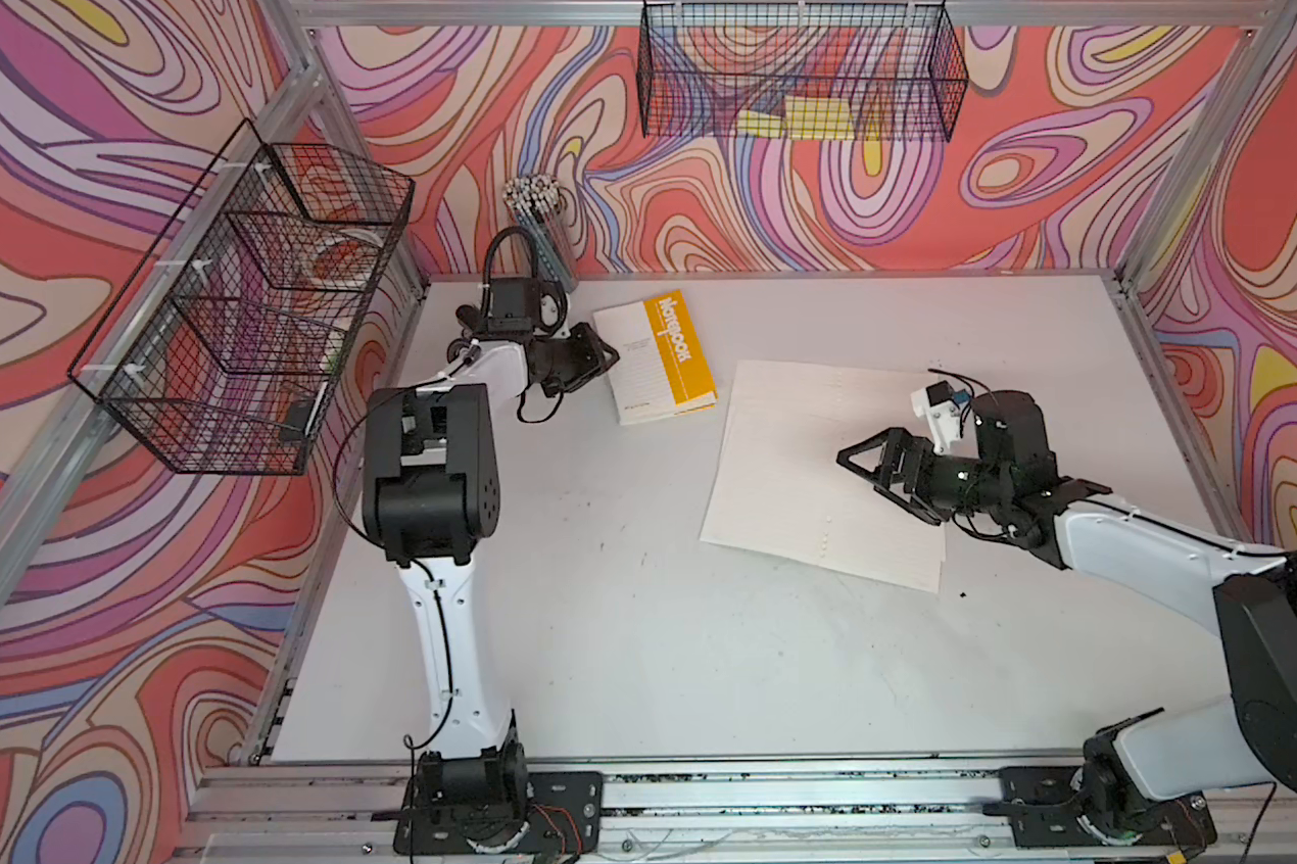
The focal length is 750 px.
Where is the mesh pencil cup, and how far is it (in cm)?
(537, 199), 106.7 cm
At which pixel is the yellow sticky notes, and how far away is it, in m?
(798, 118), 0.837 m
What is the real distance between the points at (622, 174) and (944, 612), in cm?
74.2
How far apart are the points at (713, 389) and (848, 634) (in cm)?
37.9
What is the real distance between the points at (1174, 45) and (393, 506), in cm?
105.7
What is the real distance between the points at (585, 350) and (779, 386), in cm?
28.4
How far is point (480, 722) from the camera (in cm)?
63.7
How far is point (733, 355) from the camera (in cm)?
111.2
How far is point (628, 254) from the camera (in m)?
1.235
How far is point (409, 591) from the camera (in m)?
0.603
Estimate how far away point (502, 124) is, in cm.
105.0
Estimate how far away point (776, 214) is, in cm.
118.4
